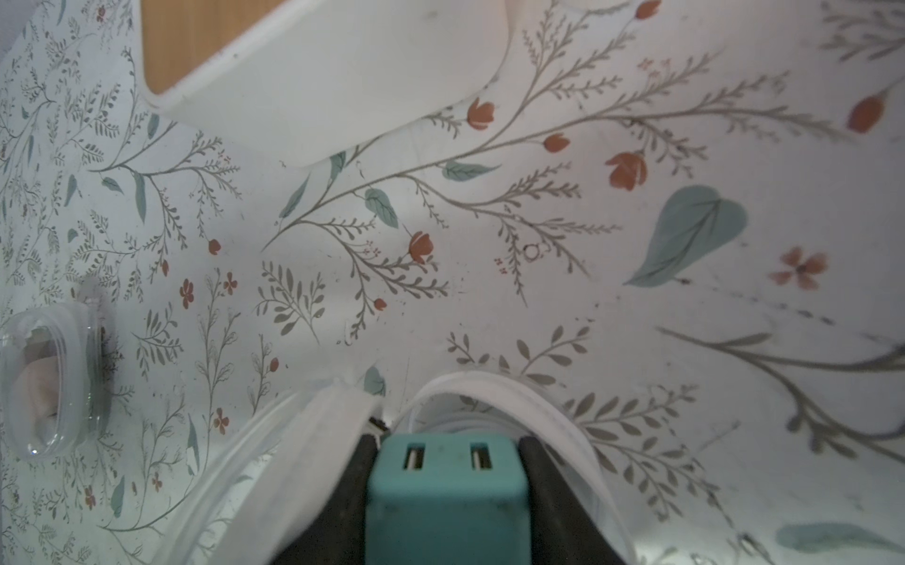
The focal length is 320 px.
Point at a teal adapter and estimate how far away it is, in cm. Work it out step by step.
Pixel: (448, 512)
Edge pixels: (366, 499), (528, 499)
Apparent size = 528 − 366 = 162 px
True size ≈ 3.7 cm
Depth = focal length × true size / apparent size = 320 × 3.7 / 162 = 7.3 cm
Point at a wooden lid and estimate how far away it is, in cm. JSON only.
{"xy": [186, 28], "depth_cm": 10.3}
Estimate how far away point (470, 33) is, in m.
0.10
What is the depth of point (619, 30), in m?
0.10
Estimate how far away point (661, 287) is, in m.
0.10
